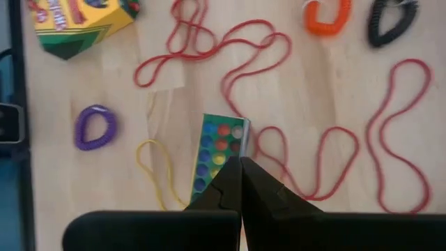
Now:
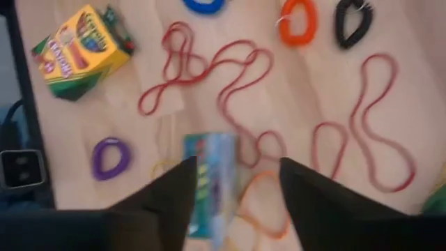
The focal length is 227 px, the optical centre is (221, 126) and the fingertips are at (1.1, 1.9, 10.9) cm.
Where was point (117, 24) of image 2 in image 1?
out of view
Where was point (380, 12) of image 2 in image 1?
[424, 11]
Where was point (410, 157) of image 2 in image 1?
[427, 183]
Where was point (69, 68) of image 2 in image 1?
[63, 21]
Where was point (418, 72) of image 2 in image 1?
out of view
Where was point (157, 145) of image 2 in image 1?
[148, 121]
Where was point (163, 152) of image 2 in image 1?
[153, 130]
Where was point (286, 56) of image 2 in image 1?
[307, 45]
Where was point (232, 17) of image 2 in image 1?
out of view
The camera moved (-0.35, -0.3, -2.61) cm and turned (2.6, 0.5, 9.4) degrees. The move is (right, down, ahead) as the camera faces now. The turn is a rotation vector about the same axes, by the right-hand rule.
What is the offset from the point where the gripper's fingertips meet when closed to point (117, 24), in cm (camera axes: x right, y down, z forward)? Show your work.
In image 1: out of view, so can't triangulate
Estimated depth ≈ 27.9 cm
Right of the camera ≈ -12.9 cm
Down from the camera ≈ -12.7 cm
Offset = (right, down, depth) - fingertips = (-12.9, -12.7, 27.9) - (1.1, 1.9, 10.9) = (-14.0, -14.6, 17.0) cm
Is that point where the fingertips would close? no
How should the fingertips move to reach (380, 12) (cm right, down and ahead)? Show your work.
In image 1: (424, 11)
Lens distortion: small
With the camera's turn undone = (424, 11) rotated by (-2.6, -0.5, -9.4) degrees = (396, -6)
Parallax in y = -6 - 12 = -18 px
Pixels from centre = -6 - 126 = -132 px
Depth = (focal length × move down - pixels from centre × move ahead) / parallax = (227 × (-0.3) - (-132) × (-2.61)) / (-18) = (-68.1 - 344.52) / (-18) = -412.62 / (-18) = 22.9 cm
Right of the camera ≈ 16.4 cm
Down from the camera ≈ -11.7 cm
Offset = (right, down, depth) - fingertips = (16.4, -11.7, 22.9) - (1.1, 1.9, 10.9) = (15.3, -13.6, 12.0) cm
Is that point where the fingertips would close? no
